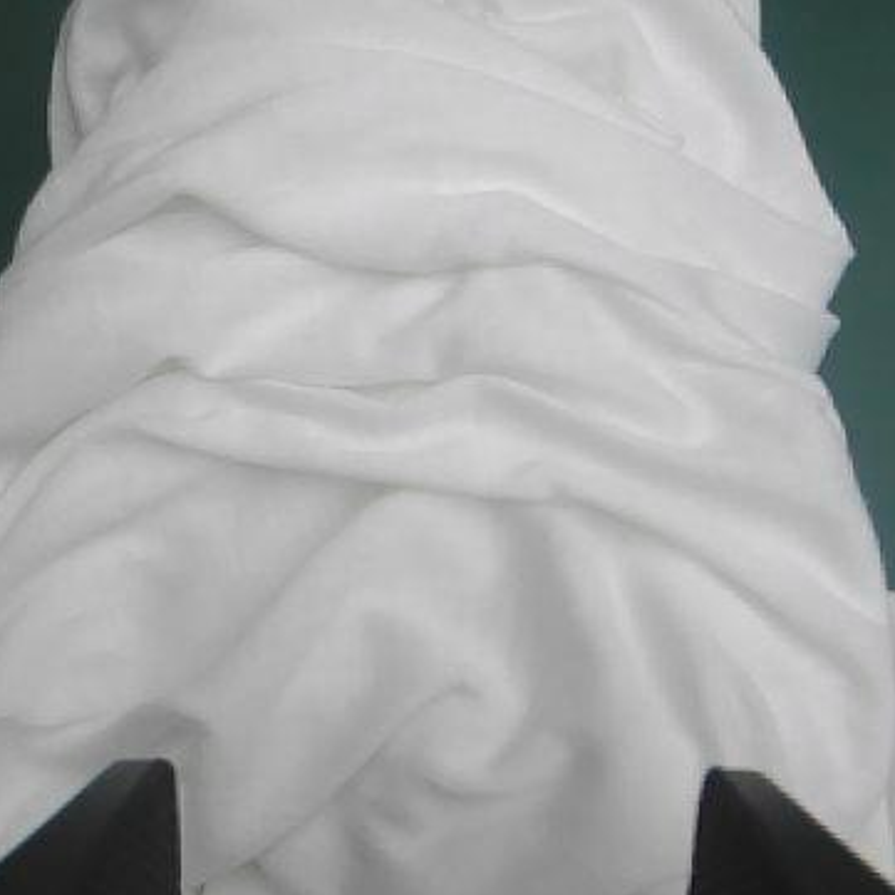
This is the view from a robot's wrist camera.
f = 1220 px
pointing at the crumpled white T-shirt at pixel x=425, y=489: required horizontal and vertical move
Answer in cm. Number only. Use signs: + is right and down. -0.1, -0.8
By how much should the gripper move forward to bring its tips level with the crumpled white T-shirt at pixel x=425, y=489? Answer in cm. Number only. 8.8
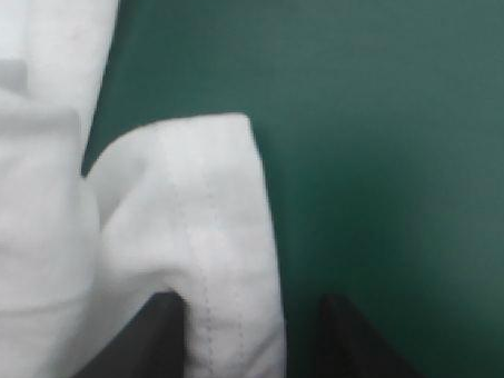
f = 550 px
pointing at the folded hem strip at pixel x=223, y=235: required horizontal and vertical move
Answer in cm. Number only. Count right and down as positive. -0.6, -2.4
